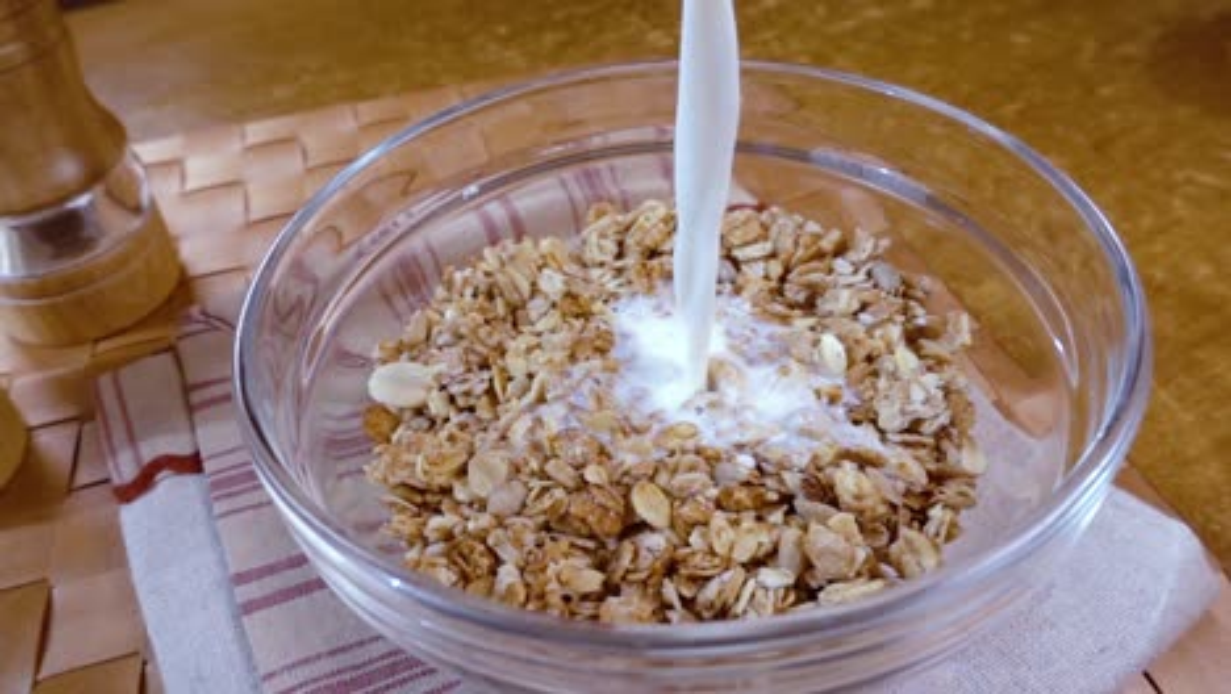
size check: the clear glass bowl rim or the whole grain cereal, which wins? Reply in plain English.
Answer: That's the clear glass bowl rim.
The whole grain cereal is how far from the camera? Reply in plain English.
Answer: It's 0.371m away.
Estimate how far the clear glass bowl rim at column 745, row 629 lies from the whole grain cereal at column 687, row 471 in the physical scene. Reply in plain English.
Answer: About 0.064m.
